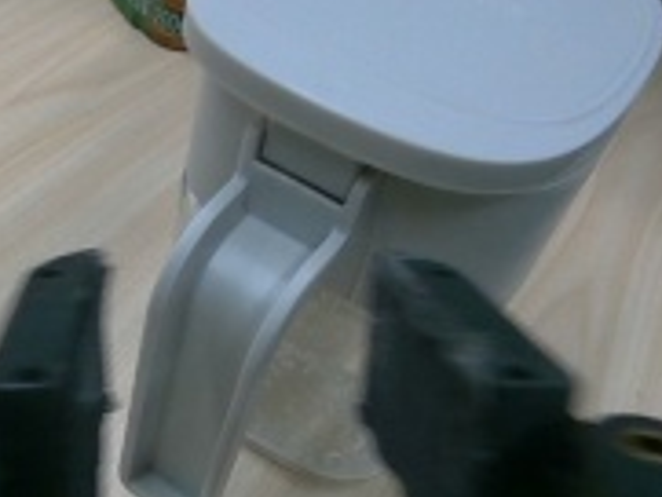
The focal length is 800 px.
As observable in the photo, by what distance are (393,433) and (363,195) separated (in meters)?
0.043

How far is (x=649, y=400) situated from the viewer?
0.250m

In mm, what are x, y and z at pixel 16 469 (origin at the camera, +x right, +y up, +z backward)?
(-30, -22, -73)

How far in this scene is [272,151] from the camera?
0.130 m

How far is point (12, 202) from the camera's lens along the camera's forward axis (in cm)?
24.0

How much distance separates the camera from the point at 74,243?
0.235 metres

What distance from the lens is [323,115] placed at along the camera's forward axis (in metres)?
0.117

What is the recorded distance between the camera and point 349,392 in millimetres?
173

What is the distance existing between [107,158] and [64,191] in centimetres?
2.3

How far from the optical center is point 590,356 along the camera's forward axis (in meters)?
0.256

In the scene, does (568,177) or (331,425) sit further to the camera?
(331,425)

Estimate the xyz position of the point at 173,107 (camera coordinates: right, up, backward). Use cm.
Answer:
(-5.9, 5.3, -29.3)

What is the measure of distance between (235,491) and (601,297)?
0.468ft

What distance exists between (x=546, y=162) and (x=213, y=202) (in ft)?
0.167

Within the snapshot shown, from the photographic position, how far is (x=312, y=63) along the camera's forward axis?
4.84 inches

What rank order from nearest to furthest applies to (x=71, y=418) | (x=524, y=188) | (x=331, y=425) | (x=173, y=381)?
(x=71, y=418), (x=524, y=188), (x=173, y=381), (x=331, y=425)

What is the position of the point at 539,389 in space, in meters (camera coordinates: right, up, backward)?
(0.018, -0.013, -0.078)

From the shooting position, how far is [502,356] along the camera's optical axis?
0.082 meters

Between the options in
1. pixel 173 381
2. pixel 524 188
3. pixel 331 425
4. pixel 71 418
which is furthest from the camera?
pixel 331 425

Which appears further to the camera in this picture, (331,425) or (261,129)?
(331,425)

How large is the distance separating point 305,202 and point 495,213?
3.1cm

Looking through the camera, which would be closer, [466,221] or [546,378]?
[546,378]

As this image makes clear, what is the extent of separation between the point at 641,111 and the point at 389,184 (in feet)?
0.873
